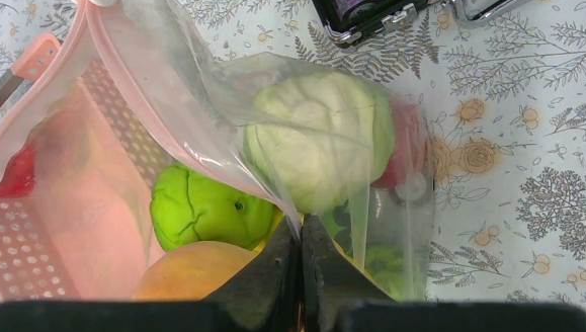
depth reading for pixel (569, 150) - 13 inches
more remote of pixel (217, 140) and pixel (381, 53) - pixel (381, 53)
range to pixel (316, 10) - 15 inches
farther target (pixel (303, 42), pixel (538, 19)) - pixel (303, 42)
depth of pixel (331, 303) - 3 inches
